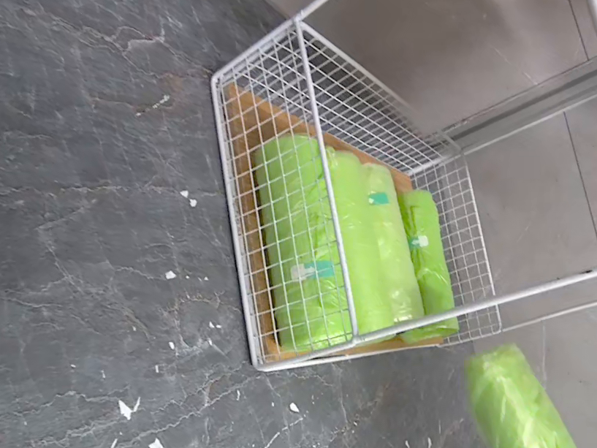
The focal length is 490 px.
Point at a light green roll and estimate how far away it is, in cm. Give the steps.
Pixel: (399, 275)
Edges: (371, 163), (408, 319)
Apparent size = sqrt((408 - 371)^2 + (319 - 163)^2) = 160 px
Actual size: about 12.8 cm
Depth = focal length * actual size / apparent size = 490 * 12.8 / 160 = 39.2 cm
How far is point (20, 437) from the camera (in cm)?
20.2
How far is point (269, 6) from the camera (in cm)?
44.8
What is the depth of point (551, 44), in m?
0.62
